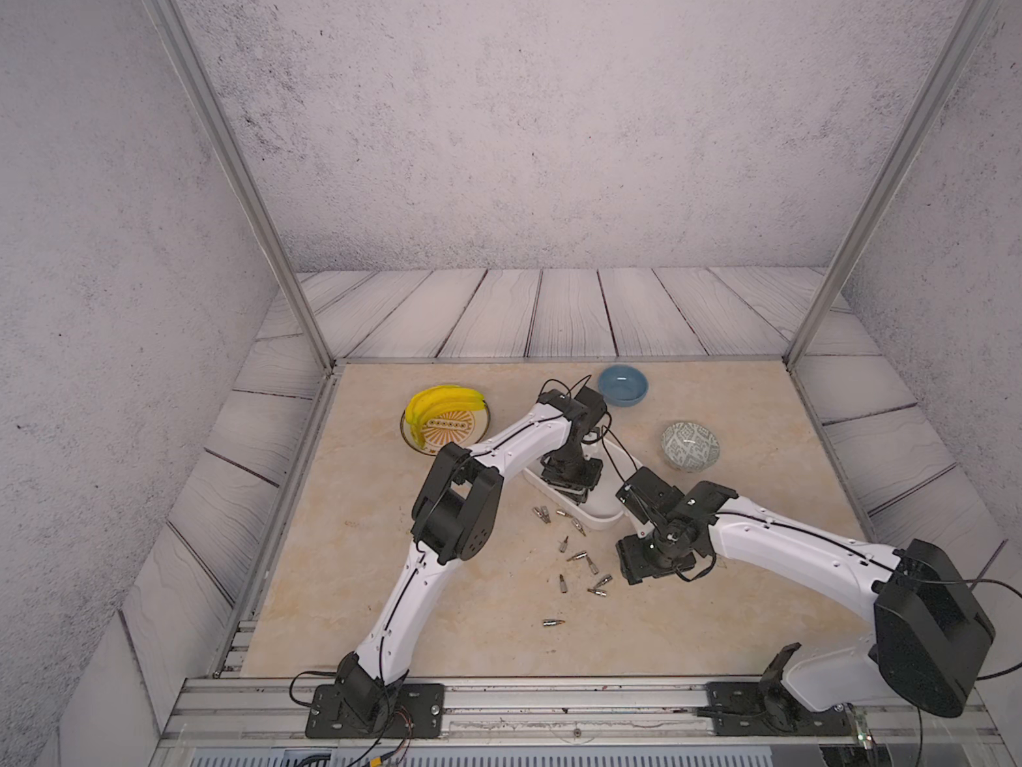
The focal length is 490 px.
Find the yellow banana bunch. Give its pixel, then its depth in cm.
(425, 404), 107.5 cm
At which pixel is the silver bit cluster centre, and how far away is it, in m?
(576, 524), 0.939 m
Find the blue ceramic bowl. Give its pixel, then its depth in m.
(621, 385), 1.162 m
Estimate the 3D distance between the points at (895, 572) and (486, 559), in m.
0.63
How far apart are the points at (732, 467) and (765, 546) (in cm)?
52.9
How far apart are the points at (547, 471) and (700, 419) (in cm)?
41.8
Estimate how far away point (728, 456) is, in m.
1.05
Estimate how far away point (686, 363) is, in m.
1.23
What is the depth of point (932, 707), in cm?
43.5
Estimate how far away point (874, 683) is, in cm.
49.8
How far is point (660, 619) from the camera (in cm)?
83.7
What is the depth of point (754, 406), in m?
1.14
